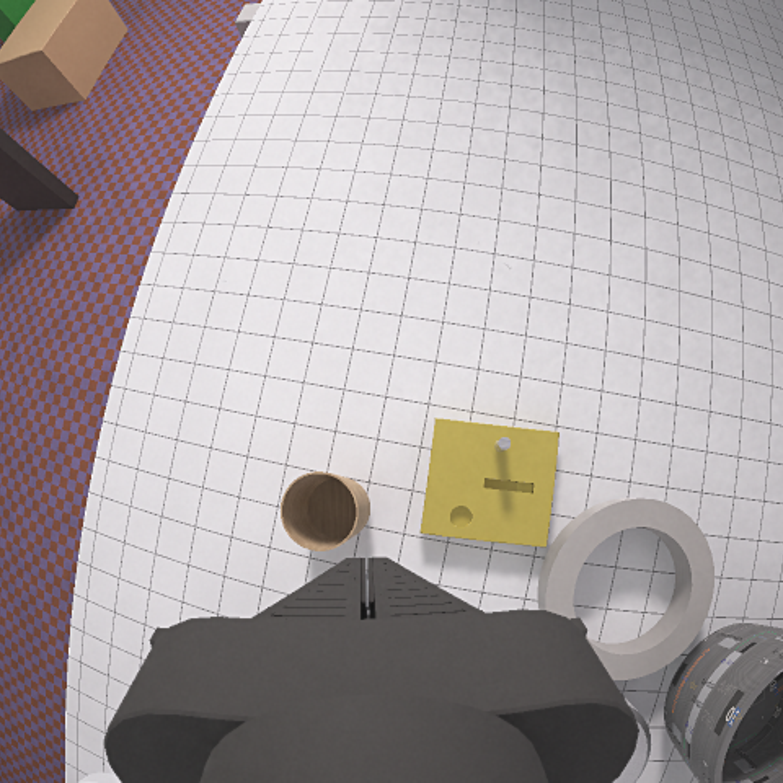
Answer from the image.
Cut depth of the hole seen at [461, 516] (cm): 0.4
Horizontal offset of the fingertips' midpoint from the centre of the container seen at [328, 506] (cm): 4.0
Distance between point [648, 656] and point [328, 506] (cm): 21.4
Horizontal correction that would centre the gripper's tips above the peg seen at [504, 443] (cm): 7.5
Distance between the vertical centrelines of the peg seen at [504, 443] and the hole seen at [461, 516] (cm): 4.6
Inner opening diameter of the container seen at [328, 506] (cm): 3.8
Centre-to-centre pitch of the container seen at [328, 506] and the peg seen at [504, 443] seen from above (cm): 10.2
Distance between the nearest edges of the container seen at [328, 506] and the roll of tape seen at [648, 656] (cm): 10.8
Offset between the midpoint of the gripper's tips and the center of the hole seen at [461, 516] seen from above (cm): 3.5
